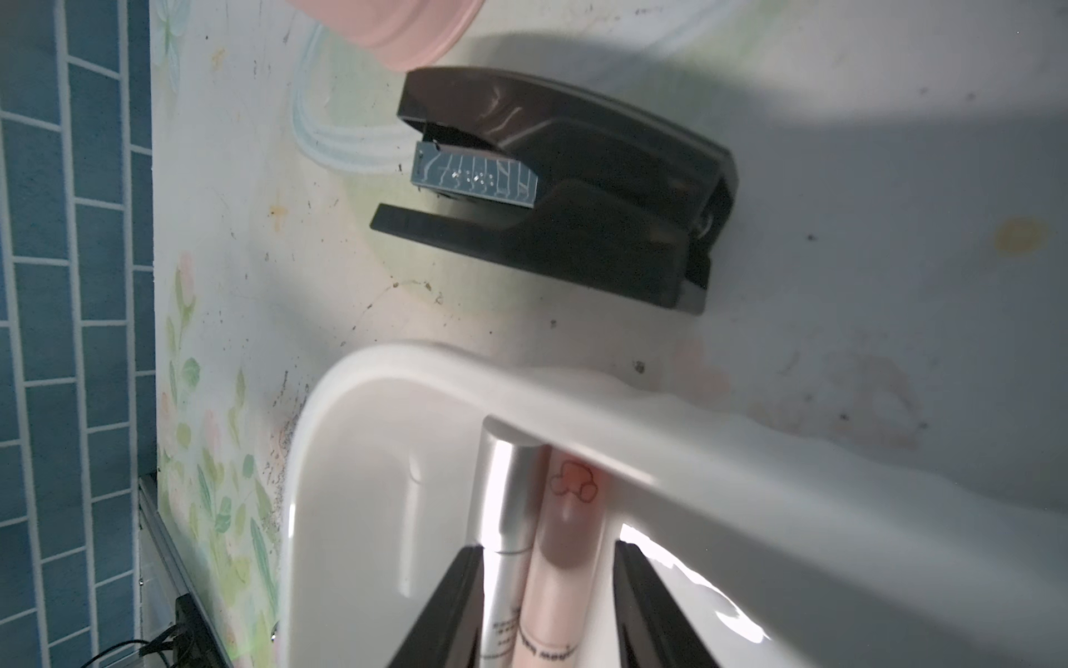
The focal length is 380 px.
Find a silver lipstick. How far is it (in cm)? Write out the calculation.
Location: (513, 527)
Edge pixels: (469, 539), (531, 549)
Span in pixels = √((531 - 469)² + (549 - 539)²) = 63 px
Real span ≈ 1.6 cm
Distance = focal length · real span / span in pixels = 380 · 1.6 / 63 = 9.7 cm
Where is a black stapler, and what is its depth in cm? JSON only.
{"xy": [624, 186], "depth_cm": 8.1}
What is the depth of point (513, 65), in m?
0.126
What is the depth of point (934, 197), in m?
0.073
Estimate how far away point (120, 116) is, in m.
0.398
